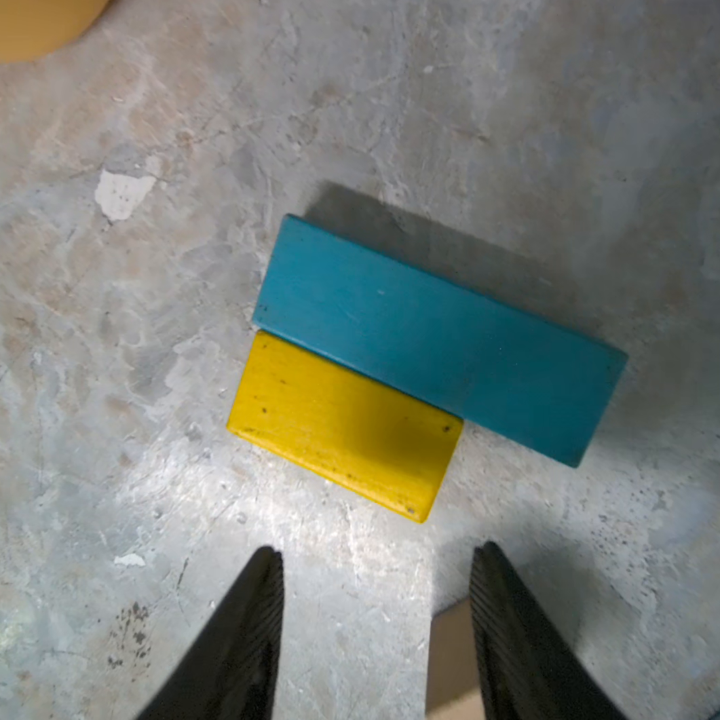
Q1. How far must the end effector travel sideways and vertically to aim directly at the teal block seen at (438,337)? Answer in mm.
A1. Right: 18 mm, up: 30 mm

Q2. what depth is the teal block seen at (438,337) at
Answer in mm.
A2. 116 mm

